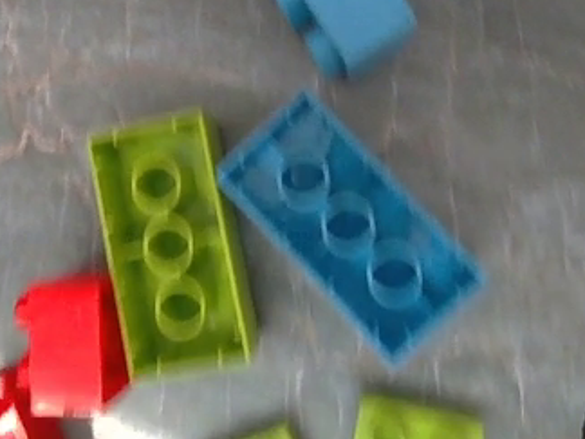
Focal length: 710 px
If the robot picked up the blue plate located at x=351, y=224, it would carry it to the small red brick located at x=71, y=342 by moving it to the left in the frame.
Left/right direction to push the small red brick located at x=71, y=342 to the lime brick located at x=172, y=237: right.
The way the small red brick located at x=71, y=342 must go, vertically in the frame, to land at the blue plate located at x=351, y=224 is up.
